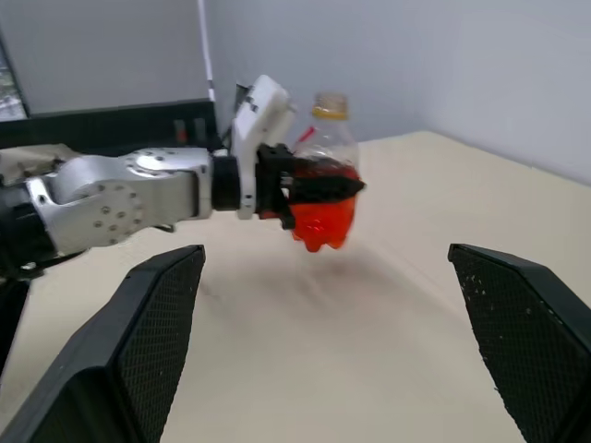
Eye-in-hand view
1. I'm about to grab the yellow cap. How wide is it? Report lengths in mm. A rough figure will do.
31
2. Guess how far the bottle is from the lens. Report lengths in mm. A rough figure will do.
337
